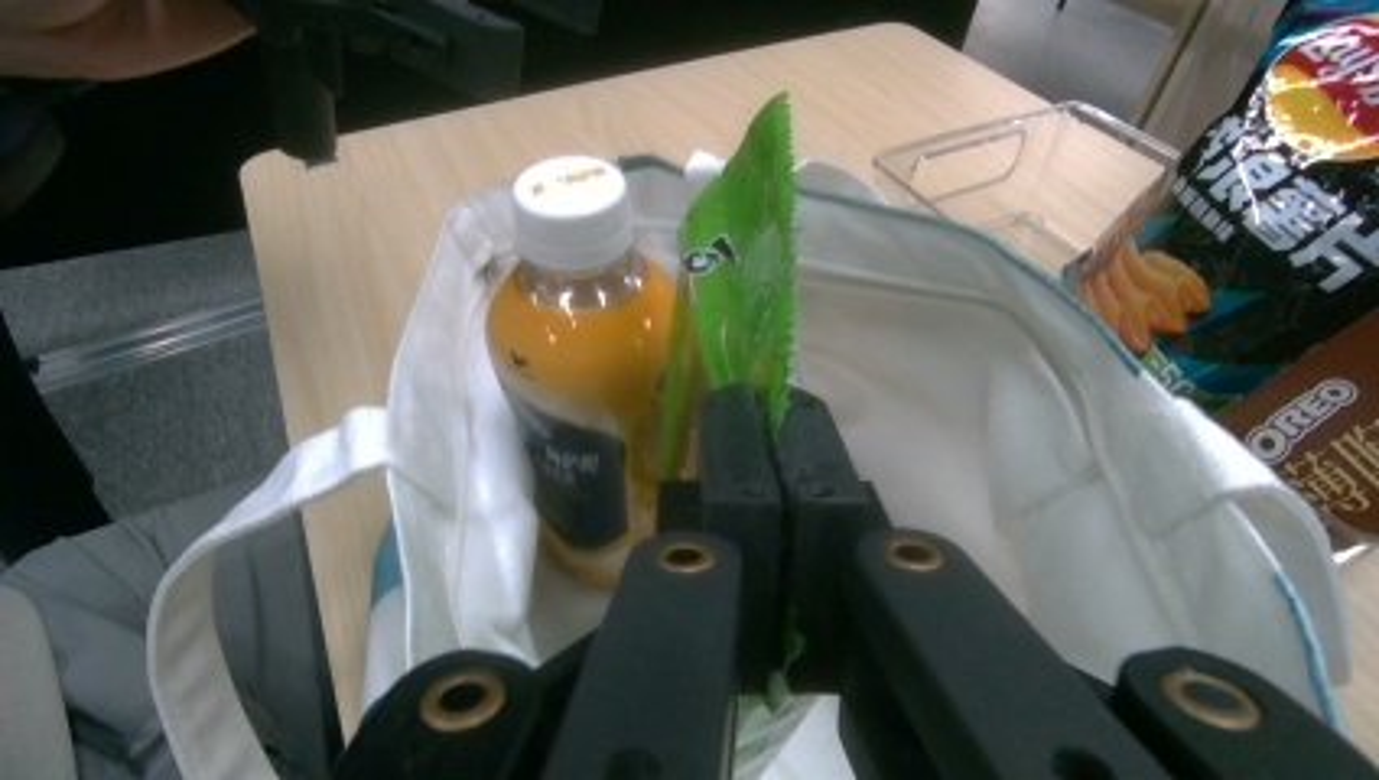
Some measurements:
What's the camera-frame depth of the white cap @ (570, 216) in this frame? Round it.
It's roughly 7 inches from the lens.
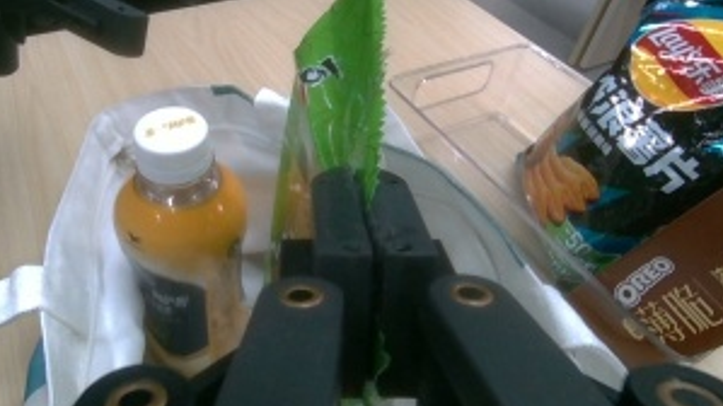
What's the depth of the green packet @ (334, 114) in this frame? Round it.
It's roughly 5 inches from the lens.
